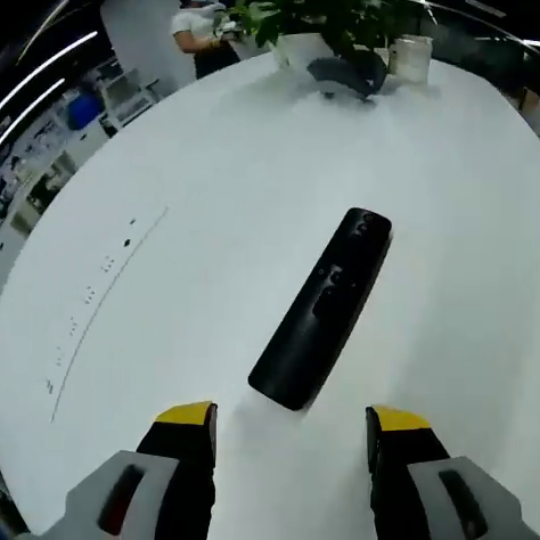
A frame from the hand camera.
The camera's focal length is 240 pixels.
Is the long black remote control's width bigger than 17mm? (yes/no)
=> yes
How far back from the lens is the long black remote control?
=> About 135mm.
